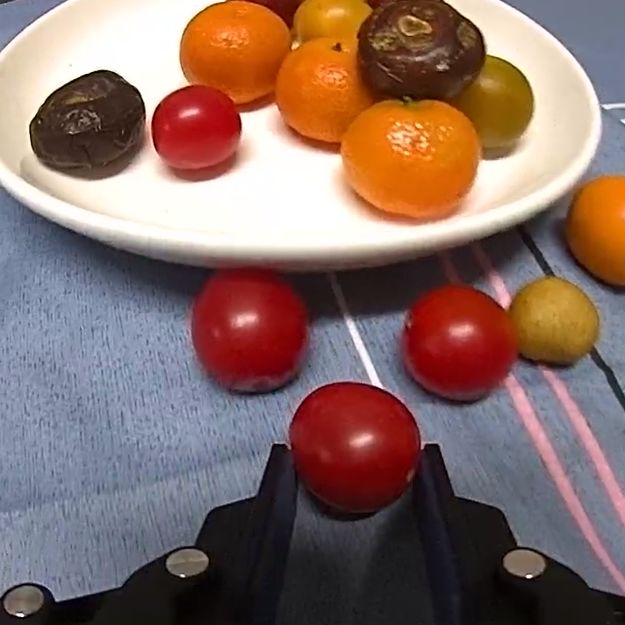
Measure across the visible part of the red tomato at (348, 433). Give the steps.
True span ≈ 3.0 cm
Edge pixels: (324, 384), (386, 507)
Span in the image = √((386 − 324)² + (507 − 384)²) = 138 px
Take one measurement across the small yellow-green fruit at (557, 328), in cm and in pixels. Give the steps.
True span ≈ 2.6 cm
Edge pixels: (543, 277), (568, 365)
Span in the image = √((568 − 543)² + (365 − 277)²) = 91 px
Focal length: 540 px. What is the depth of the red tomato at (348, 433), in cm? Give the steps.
Distance from the camera = focal length × true span ÷ span in the image = 540 × 3.0 ÷ 138 = 11.7 cm
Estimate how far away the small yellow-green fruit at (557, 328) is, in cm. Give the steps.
Distance from the camera = focal length × true span ÷ span in the image = 540 × 2.6 ÷ 91 = 15.4 cm
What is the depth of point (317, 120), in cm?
17.6
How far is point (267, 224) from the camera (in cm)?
16.6
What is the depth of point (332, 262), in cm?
12.8
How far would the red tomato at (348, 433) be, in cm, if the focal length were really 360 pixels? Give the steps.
Distance from the camera = focal length × true span ÷ span in the image = 360 × 3.0 ÷ 138 = 7.8 cm
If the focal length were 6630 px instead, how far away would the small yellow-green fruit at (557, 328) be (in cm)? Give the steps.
Distance from the camera = focal length × true span ÷ span in the image = 6630 × 2.6 ÷ 91 = 189.4 cm
